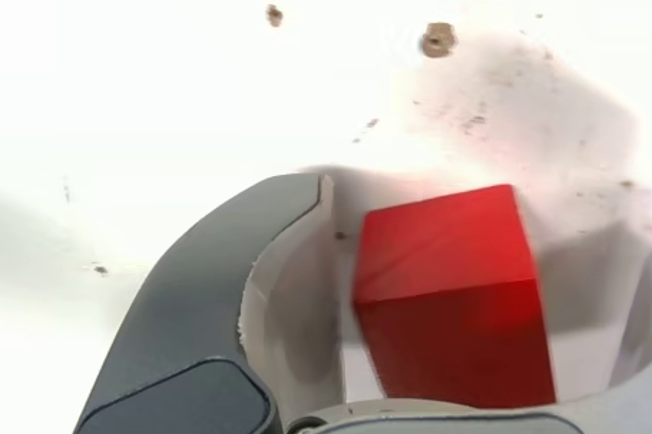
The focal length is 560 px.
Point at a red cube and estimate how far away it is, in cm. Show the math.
Pixel: (476, 314)
Opposite edges: (360, 320), (537, 292)
Span in the image = √((537 − 360)² + (320 − 292)²) = 179 px
True span ≈ 3.7 cm
Depth = focal length × true span / span in the image = 560 × 3.7 / 179 = 11.6 cm
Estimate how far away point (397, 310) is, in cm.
12.0
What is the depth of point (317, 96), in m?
0.140
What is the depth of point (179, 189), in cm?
16.1
